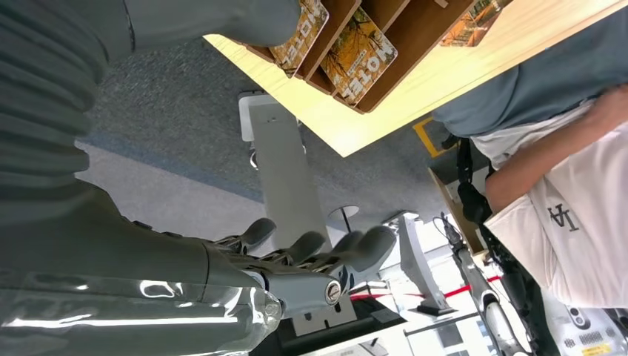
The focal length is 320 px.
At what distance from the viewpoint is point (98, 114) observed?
1.180m

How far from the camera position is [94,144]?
1.291m

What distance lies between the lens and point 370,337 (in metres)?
0.960

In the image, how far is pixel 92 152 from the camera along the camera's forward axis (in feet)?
4.339
